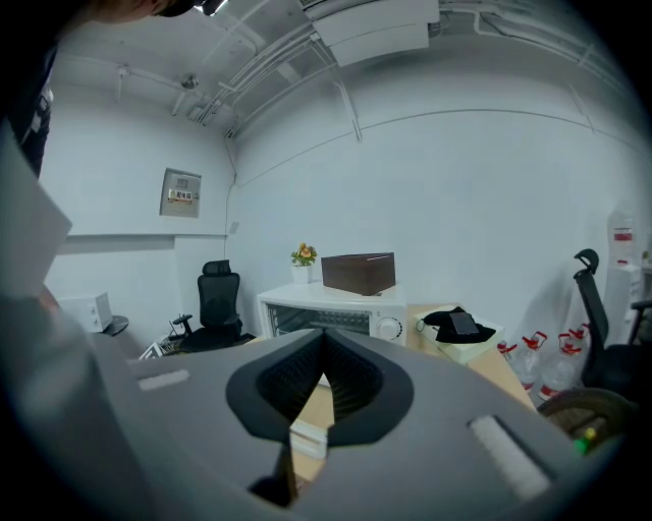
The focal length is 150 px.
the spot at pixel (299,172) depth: 136 centimetres
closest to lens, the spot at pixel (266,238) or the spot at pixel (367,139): The spot at pixel (367,139)
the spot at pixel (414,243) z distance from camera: 95 centimetres
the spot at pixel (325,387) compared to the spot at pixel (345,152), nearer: The spot at pixel (325,387)
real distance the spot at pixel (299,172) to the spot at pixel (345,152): 48 centimetres
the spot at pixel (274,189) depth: 152 centimetres
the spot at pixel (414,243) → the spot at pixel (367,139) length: 89 centimetres
